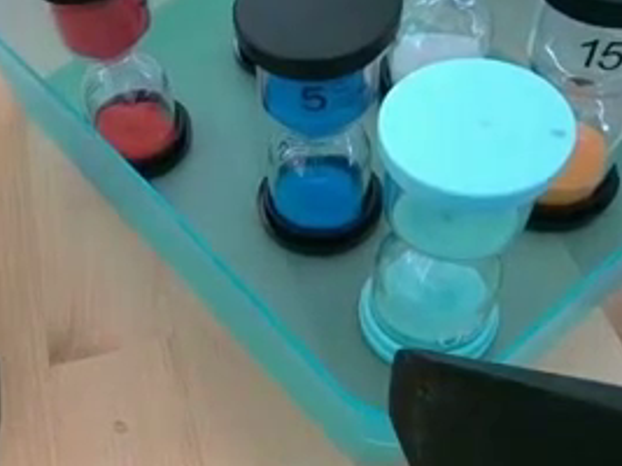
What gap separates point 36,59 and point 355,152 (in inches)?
6.87

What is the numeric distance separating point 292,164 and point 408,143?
0.266ft

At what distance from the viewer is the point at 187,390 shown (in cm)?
25.9

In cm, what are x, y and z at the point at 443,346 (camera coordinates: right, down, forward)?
(3.9, 3.5, 24.9)

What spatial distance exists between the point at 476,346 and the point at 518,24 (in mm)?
133

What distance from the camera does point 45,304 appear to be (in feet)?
0.91

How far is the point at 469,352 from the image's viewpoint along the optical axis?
0.25 m

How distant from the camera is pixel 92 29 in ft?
0.81

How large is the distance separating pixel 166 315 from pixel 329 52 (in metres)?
0.12

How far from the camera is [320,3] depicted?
0.22 meters

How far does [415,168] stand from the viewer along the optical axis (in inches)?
7.33

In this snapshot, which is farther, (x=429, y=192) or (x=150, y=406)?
(x=150, y=406)

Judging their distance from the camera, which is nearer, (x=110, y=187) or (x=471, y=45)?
(x=110, y=187)

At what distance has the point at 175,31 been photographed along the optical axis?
36.3 cm

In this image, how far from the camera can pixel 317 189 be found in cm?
27.3

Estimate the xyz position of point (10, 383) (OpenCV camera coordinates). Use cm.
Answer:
(-10.9, 5.5, 25.9)

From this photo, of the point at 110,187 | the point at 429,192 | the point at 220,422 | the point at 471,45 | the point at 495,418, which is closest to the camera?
the point at 495,418

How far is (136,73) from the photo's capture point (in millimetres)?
283

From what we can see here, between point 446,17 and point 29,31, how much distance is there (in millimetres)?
174

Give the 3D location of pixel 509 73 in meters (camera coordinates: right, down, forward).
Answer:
(0.046, -0.039, 0.202)

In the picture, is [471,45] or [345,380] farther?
[471,45]

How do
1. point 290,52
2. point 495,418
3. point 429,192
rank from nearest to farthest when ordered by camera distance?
1. point 495,418
2. point 429,192
3. point 290,52

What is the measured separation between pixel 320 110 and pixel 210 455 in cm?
11.5
